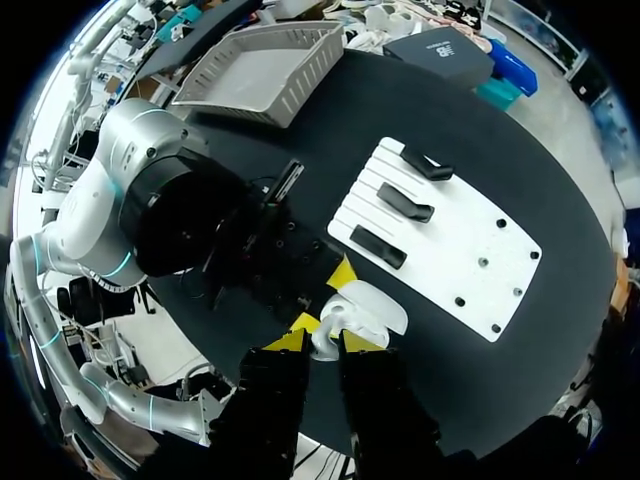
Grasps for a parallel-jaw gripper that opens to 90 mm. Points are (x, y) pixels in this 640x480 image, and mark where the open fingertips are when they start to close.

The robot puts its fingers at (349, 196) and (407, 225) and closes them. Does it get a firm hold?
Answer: No

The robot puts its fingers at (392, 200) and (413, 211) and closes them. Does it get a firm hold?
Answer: No

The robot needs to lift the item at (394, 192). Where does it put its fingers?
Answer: [[394, 220], [411, 191]]

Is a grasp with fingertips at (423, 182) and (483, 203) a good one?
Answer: No

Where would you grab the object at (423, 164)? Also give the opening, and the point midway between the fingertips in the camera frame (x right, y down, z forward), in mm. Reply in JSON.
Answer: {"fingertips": [[416, 179], [431, 156]], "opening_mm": 42, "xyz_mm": [127, -106, 232]}

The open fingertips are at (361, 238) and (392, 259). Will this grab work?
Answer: No

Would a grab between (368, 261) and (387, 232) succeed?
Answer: Yes

